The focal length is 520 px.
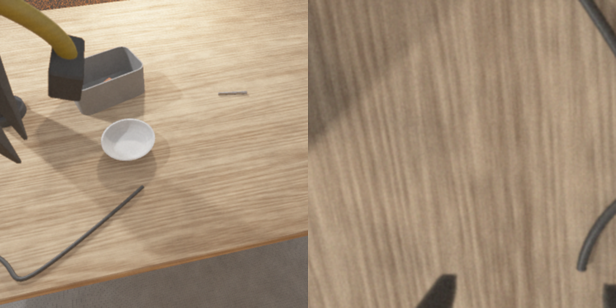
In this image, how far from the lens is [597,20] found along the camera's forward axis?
0.262 metres

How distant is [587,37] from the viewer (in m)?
0.273

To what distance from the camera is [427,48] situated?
0.291 metres

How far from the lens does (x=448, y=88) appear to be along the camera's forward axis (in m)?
0.300

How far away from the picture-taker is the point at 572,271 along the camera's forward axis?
0.346 metres

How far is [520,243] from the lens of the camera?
1.121 ft

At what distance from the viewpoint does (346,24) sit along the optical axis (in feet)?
0.958
